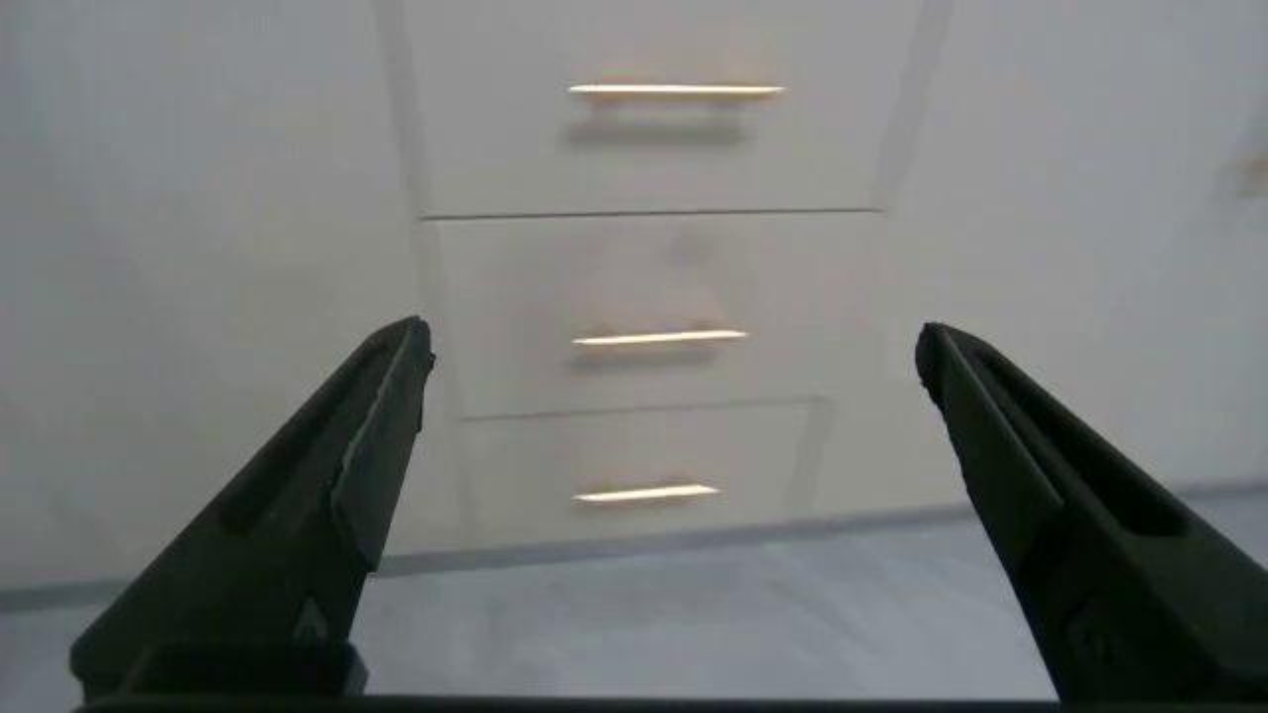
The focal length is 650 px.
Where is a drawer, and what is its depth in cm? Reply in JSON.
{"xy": [535, 149], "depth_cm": 52.9}
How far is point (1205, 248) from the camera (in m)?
0.719
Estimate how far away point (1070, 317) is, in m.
0.753
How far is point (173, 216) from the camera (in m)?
0.515
